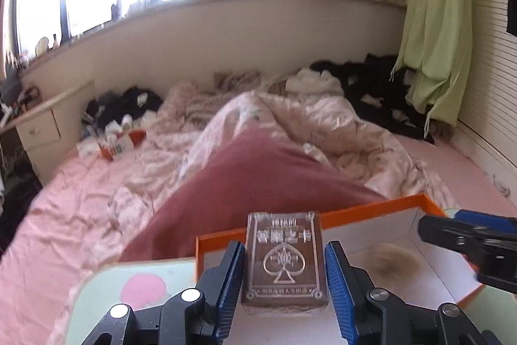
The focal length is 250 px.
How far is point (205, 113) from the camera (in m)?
0.902
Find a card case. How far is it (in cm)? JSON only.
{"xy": [283, 258], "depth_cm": 10.6}
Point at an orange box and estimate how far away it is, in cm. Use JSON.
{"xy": [364, 212], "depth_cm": 23.1}
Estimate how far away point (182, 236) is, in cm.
27.2
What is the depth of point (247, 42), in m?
1.064
